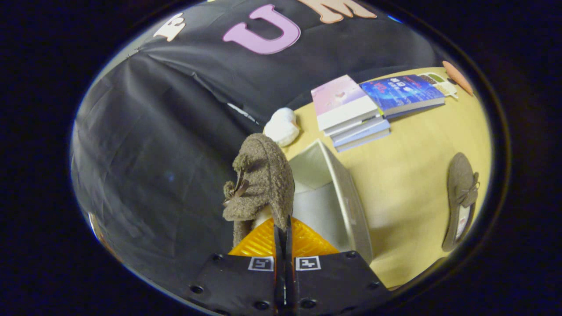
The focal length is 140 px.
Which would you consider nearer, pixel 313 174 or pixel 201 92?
pixel 313 174

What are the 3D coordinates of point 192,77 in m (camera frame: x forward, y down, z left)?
(0.526, -0.538, 0.500)

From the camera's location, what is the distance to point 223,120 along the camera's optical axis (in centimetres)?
67.3

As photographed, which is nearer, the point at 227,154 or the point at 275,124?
the point at 275,124

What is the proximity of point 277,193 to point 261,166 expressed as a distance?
34 millimetres

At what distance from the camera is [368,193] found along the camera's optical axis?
27.7cm

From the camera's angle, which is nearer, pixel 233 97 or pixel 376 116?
pixel 376 116

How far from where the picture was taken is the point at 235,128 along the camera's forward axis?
28.47 inches

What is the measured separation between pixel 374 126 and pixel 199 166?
26.52 inches

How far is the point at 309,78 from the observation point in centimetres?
58.3

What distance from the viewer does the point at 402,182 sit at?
23.1cm

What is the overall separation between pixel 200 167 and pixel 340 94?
63.4 centimetres

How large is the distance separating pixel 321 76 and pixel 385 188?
0.64 metres

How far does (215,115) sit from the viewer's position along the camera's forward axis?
64.0cm

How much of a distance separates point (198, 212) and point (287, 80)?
2.690 ft

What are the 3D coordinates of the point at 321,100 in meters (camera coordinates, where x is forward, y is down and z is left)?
(0.392, -0.223, -0.112)

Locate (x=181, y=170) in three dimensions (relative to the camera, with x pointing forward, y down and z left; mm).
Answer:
(504, 36, 441)

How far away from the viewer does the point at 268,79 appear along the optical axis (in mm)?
595

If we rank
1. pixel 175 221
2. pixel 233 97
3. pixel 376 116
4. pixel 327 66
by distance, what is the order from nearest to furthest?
pixel 376 116
pixel 175 221
pixel 327 66
pixel 233 97

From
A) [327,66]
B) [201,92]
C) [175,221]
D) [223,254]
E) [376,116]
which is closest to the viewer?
[223,254]

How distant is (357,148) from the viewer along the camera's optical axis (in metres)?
0.35

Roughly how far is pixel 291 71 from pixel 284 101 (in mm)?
210

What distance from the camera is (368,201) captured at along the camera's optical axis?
26.9 cm
